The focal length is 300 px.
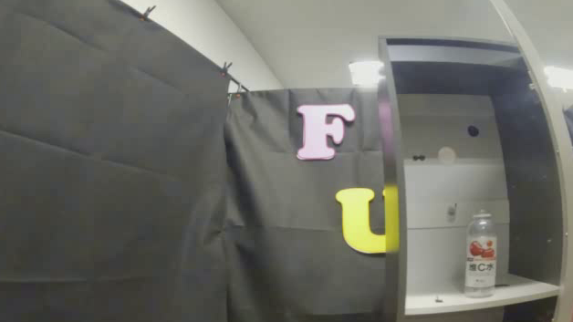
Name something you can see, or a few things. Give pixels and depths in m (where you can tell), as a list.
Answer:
- white shelf (490, 296): 0.426 m
- clear bottle (480, 254)
- grey cabinet (394, 207)

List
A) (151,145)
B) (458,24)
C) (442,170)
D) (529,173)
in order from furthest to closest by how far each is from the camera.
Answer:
1. (458,24)
2. (151,145)
3. (442,170)
4. (529,173)

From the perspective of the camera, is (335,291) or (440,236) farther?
(335,291)

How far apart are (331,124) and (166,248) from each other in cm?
103.2

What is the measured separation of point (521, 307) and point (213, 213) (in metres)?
1.230

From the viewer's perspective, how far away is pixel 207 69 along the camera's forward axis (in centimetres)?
150.8

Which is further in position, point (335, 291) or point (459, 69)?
point (335, 291)

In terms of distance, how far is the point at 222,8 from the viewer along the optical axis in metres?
2.666

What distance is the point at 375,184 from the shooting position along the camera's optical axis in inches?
52.41

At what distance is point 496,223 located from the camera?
66.7 cm

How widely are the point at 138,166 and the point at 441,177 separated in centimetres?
101.3

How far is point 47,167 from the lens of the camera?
0.627 meters

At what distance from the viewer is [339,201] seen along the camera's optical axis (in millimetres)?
1286

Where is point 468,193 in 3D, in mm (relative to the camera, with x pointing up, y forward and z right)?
(-92, 719, 522)

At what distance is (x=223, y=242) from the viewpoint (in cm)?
127.0

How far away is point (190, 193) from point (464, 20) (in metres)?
2.868

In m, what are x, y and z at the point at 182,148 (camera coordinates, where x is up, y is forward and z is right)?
(0.072, 1.225, -0.452)

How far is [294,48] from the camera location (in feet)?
11.244
